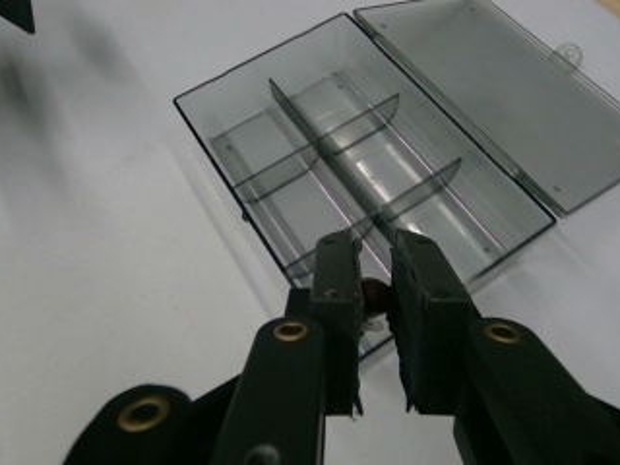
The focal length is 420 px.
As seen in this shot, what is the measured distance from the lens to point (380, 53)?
0.839ft

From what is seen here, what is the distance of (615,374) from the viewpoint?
20.4 centimetres

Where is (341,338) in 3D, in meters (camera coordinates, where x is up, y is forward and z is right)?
(-0.019, 0.076, 0.006)

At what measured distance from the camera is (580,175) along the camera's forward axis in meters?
0.251

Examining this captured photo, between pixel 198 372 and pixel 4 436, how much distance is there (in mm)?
105

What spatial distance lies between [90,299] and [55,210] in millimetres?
72

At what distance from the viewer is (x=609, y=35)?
0.959ft

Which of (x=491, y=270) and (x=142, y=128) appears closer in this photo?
(x=491, y=270)

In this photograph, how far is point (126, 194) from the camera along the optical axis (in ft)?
0.924

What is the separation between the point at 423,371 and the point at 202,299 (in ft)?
0.624

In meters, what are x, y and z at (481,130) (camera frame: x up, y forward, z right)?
(0.067, 0.273, 0.114)

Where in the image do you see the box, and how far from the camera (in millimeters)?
(200,113), 267 millimeters

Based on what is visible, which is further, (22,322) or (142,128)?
(142,128)

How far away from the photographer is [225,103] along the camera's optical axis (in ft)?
0.897

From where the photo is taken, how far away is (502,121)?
10.79 inches

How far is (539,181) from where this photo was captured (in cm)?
25.4

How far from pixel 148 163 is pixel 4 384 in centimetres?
15.2

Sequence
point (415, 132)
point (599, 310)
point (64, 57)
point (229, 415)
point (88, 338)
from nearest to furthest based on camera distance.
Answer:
point (229, 415) → point (599, 310) → point (88, 338) → point (415, 132) → point (64, 57)
